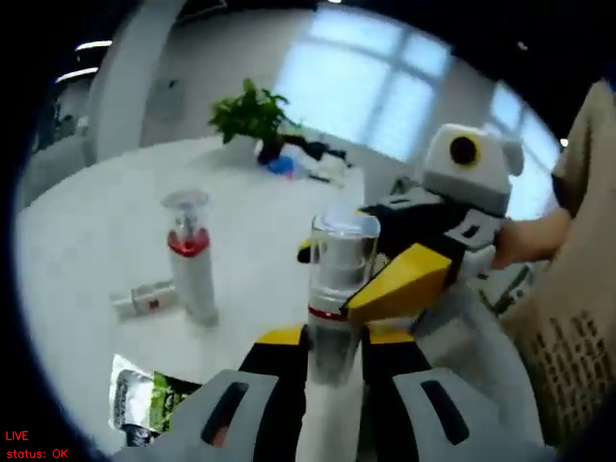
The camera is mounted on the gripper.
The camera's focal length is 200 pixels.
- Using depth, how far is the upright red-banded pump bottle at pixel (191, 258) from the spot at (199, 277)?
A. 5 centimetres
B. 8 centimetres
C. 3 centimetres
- C.
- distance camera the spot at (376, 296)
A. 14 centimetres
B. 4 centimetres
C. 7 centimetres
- C.
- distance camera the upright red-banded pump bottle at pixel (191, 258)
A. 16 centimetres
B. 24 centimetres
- A.
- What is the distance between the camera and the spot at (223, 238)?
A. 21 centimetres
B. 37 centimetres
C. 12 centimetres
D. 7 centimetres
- B.
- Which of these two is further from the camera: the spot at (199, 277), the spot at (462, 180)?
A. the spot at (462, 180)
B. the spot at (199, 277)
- B.
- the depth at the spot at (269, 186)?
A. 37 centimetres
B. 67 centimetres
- B.
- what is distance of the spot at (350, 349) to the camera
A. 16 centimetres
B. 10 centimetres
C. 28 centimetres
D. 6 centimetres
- B.
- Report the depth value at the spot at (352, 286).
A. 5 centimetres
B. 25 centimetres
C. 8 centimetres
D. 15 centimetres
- C.
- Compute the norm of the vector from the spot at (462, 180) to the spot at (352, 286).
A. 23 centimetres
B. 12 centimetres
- B.
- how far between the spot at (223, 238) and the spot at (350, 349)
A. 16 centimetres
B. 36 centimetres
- B.
